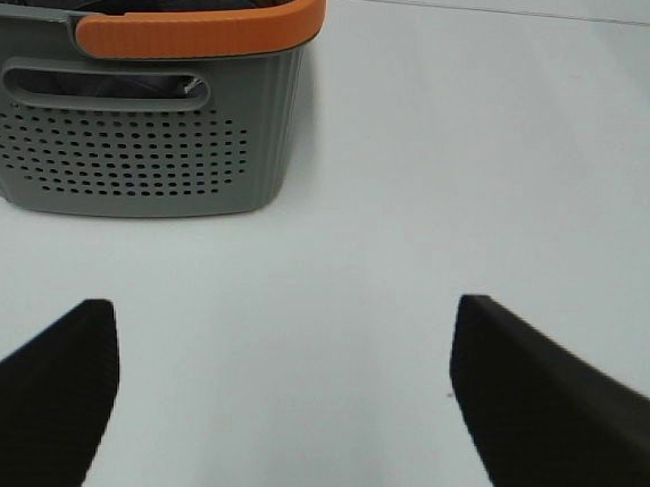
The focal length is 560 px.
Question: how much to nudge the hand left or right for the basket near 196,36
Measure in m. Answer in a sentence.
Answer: The horizontal offset in the image from the tool tip to the basket near 196,36 is 0.045m left.

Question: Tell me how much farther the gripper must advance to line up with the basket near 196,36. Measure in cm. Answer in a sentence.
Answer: Along the tool axis, the basket near 196,36 sits beyond the tool tip by 21.9cm.

